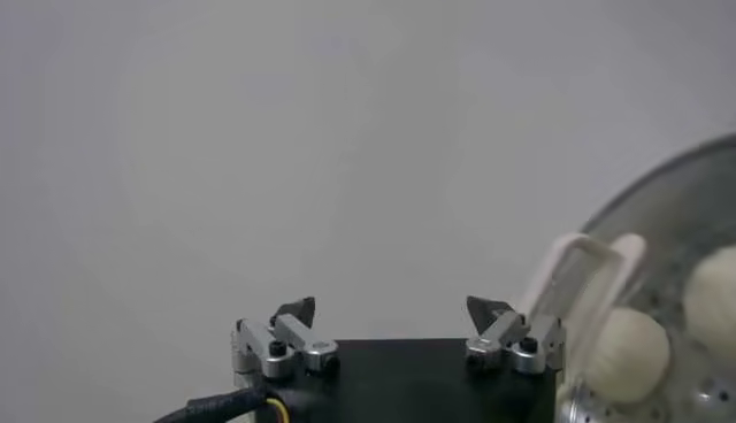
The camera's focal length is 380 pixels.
I'd like the distance from the camera to point (321, 225). Report lengths in cm. Round it. Tell me briefly. Answer: Looking through the camera, point (321, 225) is about 61 centimetres away.
What distance separates point (620, 22) from the camera? Report lengths in cm. Round it. Tell me briefly. Answer: Along the camera's viewing axis, point (620, 22) is 59 centimetres out.
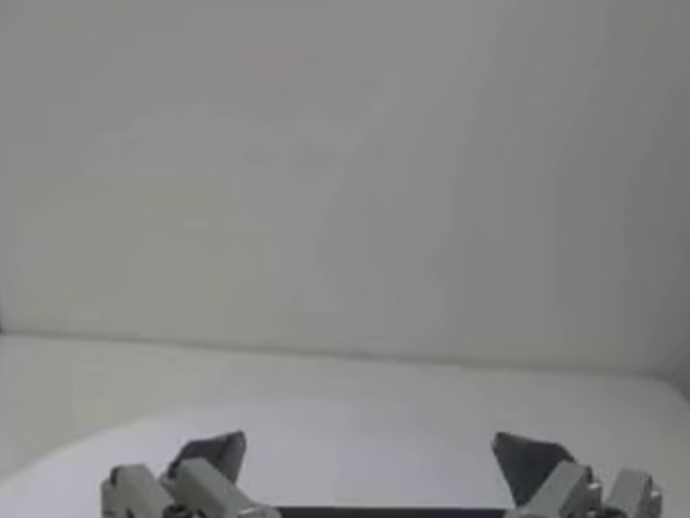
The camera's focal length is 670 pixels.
I'd like the distance from the camera to point (11, 439). Report lengths in cm. Round it. Tell me briefly. Answer: Looking through the camera, point (11, 439) is about 43 centimetres away.
What distance separates point (635, 177) from the camera? Report lengths in cm. Round it. Tell me briefly. Answer: Along the camera's viewing axis, point (635, 177) is 55 centimetres out.
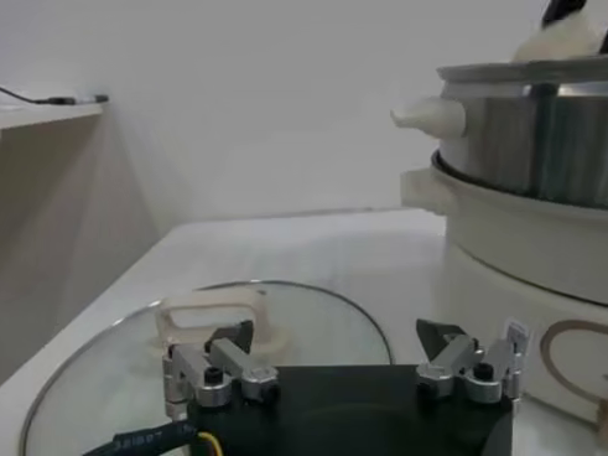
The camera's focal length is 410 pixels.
I'd like the distance from the camera to point (53, 395). Report lengths in cm. Round it. Tell me briefly. Answer: Looking through the camera, point (53, 395) is about 33 centimetres away.
What distance separates point (531, 228) from the camera? Report lengths in cm. Round it. Tell me briefly. Answer: Along the camera's viewing axis, point (531, 228) is 24 centimetres out.
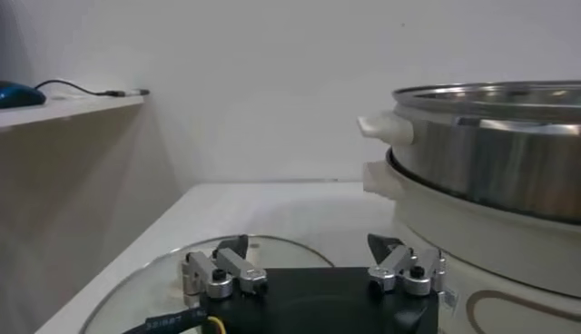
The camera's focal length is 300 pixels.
I'd like the distance from the camera to point (368, 27). Report lengths in cm. Round it. Tell me briefly. Answer: Looking through the camera, point (368, 27) is about 59 centimetres away.
What distance separates point (45, 168) from the camera? Report lengths in cm. Round it. Tell me briefly. Answer: Along the camera's viewing axis, point (45, 168) is 76 centimetres out.
